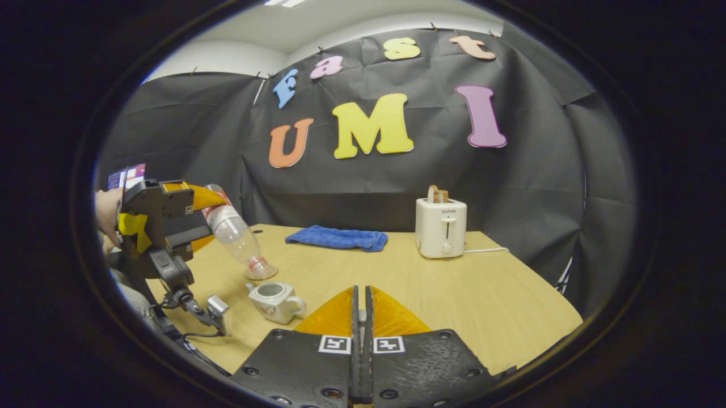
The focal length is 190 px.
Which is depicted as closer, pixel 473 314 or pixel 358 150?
pixel 473 314

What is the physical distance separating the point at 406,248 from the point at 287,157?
2.640ft

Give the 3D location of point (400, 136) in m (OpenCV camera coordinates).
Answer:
(0.138, -0.320, 0.646)

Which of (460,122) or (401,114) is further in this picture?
(401,114)

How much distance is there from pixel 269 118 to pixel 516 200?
1471 millimetres

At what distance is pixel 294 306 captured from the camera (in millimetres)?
215

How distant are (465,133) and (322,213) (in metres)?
0.72

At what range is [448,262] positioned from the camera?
1.386ft

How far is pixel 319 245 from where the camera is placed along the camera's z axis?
61.2cm

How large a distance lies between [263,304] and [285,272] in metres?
0.23

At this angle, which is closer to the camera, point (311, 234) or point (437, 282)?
point (437, 282)

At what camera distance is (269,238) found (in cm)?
69.1

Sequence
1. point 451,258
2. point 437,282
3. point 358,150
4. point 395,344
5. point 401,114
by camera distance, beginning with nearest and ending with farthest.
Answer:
1. point 395,344
2. point 437,282
3. point 451,258
4. point 401,114
5. point 358,150

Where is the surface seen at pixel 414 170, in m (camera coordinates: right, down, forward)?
(0.183, -0.161, 0.643)

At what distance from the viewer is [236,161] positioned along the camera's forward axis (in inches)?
38.67

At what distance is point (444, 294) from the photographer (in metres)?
0.28

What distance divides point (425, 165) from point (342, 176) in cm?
35.5

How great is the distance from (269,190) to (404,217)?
0.76m

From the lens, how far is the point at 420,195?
655mm

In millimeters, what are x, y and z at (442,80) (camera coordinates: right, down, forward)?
(327, -617, 519)

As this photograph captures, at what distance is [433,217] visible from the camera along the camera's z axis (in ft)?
1.42

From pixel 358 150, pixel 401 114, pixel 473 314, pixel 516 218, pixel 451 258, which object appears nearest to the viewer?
pixel 473 314

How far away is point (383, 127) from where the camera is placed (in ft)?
2.21
